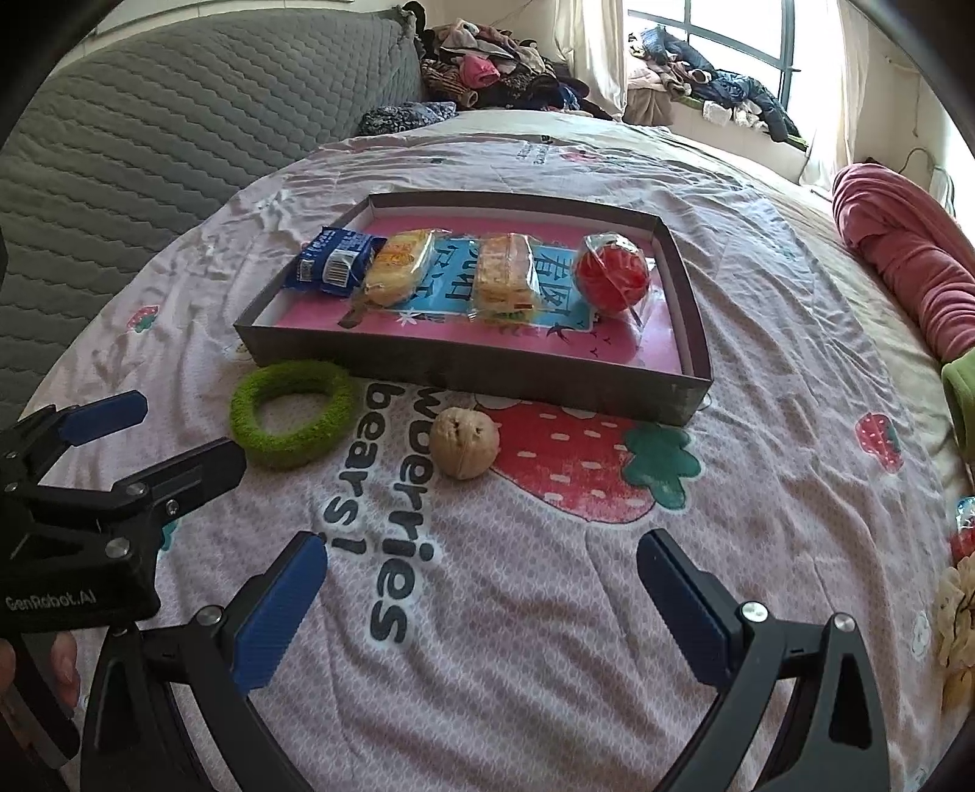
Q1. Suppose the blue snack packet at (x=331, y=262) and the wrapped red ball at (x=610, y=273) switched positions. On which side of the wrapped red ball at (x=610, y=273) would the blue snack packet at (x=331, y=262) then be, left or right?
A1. Right.

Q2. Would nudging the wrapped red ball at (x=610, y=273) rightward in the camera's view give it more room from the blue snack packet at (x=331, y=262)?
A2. Yes.

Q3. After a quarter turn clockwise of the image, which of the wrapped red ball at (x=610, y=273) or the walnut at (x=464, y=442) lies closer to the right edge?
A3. The wrapped red ball.

